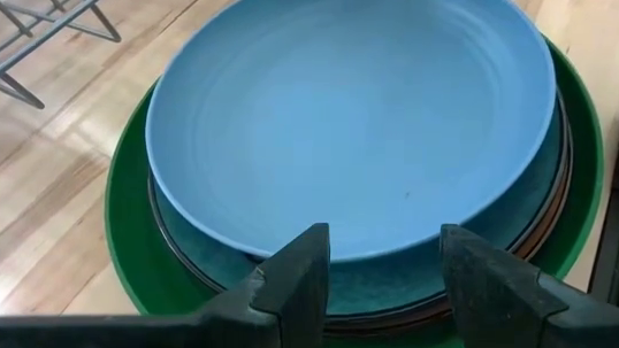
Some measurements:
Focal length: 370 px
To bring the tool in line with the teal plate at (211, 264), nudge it left.
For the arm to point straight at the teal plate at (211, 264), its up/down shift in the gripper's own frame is 3.8 cm down.
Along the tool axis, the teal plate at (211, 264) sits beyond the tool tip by 4.2 cm.
